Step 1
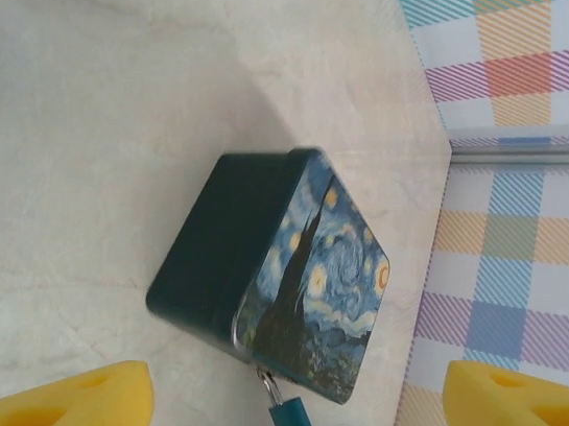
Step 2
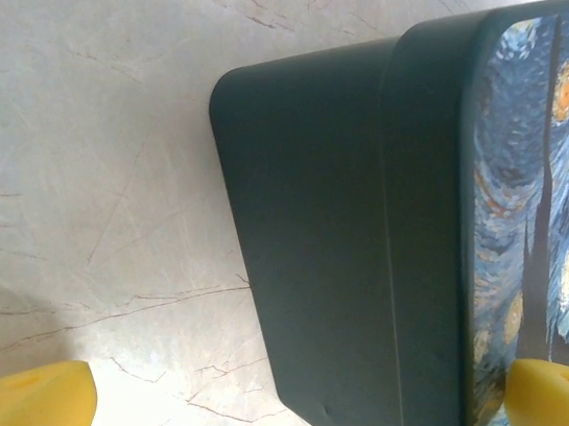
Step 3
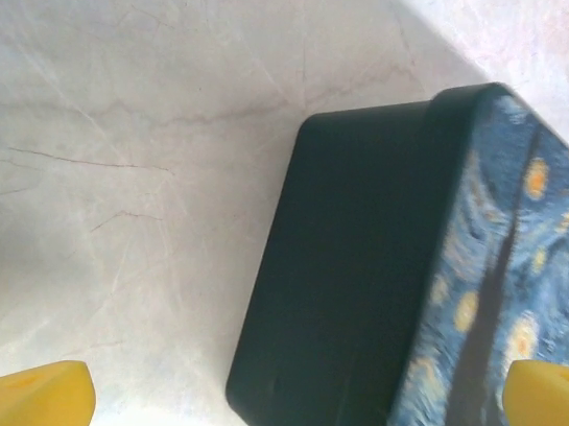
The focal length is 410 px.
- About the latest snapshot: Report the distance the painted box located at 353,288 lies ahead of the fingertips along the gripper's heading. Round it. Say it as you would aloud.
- Three centimetres
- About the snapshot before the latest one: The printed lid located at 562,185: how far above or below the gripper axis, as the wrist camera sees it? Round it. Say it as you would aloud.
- Up by four centimetres
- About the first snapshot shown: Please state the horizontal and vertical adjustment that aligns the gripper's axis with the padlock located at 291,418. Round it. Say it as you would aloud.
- Left by zero centimetres, down by sixteen centimetres
